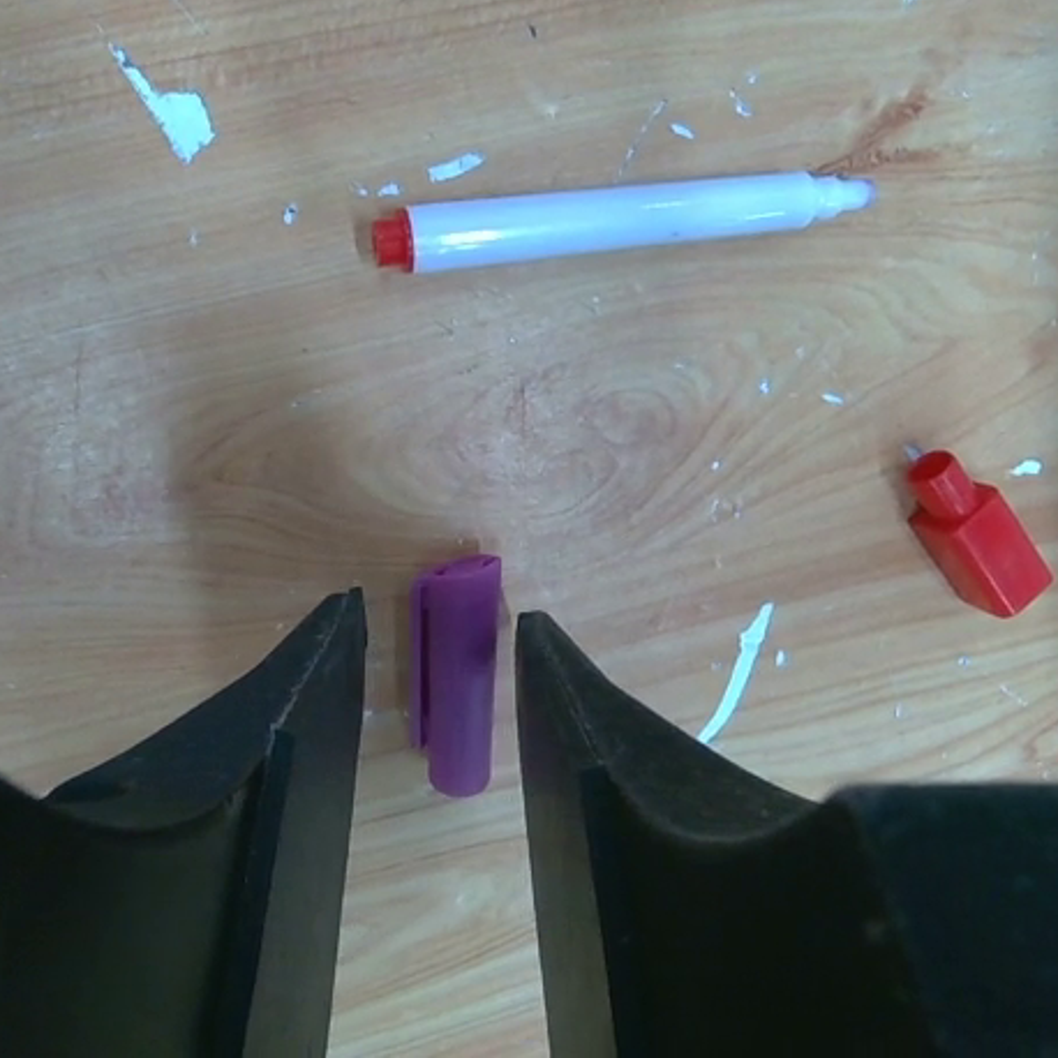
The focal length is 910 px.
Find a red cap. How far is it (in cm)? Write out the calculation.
Location: (964, 520)
Edges: (919, 458), (1022, 606)
Size in the image = sqrt((1022 - 919)^2 + (606 - 458)^2) = 180 px
Actual size ≈ 3.4 cm
Distance from the camera = focal length * actual size / size in the image = 910 * 3.4 / 180 = 17.2 cm
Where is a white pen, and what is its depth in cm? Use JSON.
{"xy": [557, 225], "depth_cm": 13.8}
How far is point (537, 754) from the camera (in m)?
0.11
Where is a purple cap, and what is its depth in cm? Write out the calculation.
Location: (456, 597)
Edges: (452, 795), (456, 562)
Size in the image = sqrt((456 - 452)^2 + (795 - 562)^2) = 233 px
Actual size ≈ 4.1 cm
Distance from the camera = focal length * actual size / size in the image = 910 * 4.1 / 233 = 16.0 cm
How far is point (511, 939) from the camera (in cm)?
17.6
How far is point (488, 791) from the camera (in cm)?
16.7
